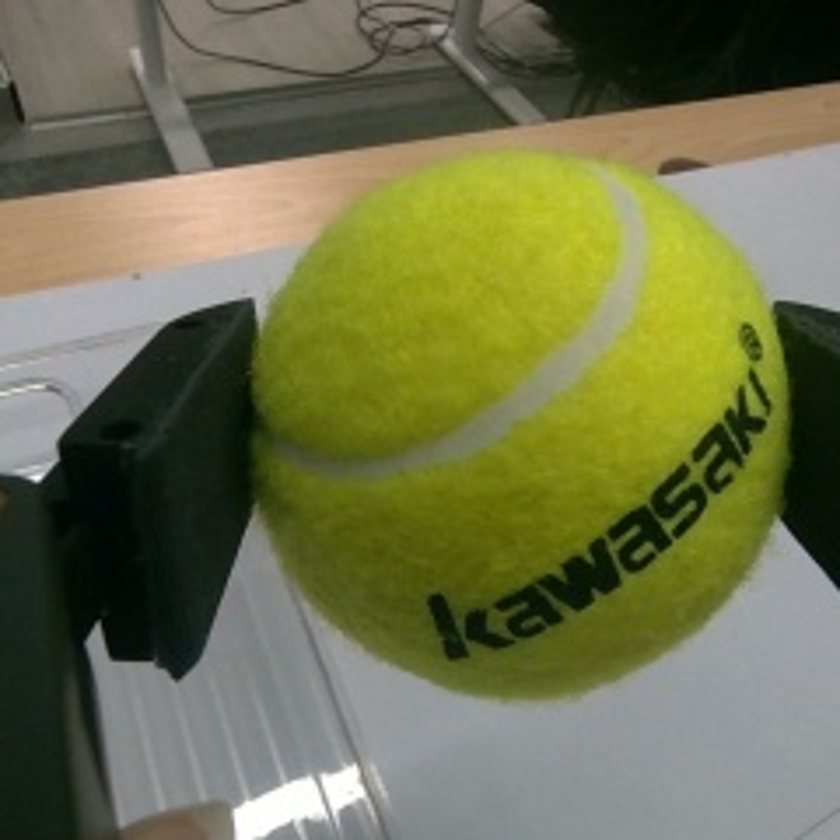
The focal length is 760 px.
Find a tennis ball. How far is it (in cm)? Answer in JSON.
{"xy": [519, 383], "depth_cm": 8.0}
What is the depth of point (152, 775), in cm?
20.4
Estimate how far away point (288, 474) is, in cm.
9.4
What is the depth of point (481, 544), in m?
0.082
